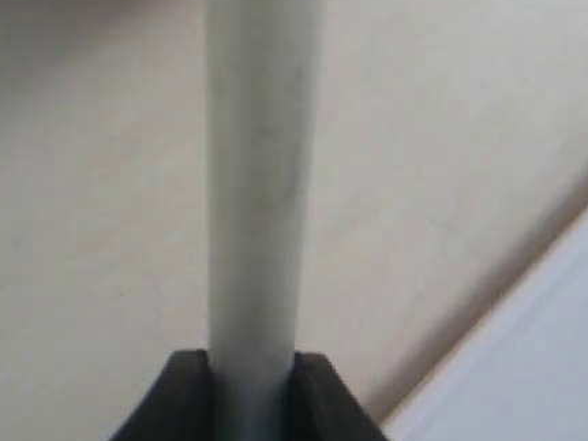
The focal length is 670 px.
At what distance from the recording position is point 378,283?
0.196 meters

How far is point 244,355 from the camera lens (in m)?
0.106

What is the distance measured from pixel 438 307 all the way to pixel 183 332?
0.076 metres

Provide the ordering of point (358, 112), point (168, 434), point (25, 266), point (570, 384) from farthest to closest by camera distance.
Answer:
point (570, 384) → point (358, 112) → point (25, 266) → point (168, 434)

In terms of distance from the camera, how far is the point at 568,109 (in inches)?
8.12

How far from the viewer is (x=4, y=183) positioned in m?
0.163

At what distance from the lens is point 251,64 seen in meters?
0.087

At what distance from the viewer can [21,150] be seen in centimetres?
16.3

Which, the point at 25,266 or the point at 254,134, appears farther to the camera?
the point at 25,266

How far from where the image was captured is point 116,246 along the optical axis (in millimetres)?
173

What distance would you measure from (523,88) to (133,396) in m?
0.141

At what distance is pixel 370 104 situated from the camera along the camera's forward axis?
18.8cm

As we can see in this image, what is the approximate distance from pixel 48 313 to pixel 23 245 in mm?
19

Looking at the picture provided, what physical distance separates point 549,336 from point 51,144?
0.158m

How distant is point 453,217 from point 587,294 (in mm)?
53

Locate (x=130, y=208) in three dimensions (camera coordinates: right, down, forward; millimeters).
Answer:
(-43, -3, 173)

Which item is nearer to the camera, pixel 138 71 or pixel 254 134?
pixel 254 134

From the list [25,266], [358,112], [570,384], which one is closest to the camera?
[25,266]

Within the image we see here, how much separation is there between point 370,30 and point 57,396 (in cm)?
12.9

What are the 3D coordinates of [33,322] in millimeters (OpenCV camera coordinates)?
(-67, 26, 169)

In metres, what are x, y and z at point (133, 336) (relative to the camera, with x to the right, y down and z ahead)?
(-0.043, 0.031, 0.177)

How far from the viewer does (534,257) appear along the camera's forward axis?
0.210 m
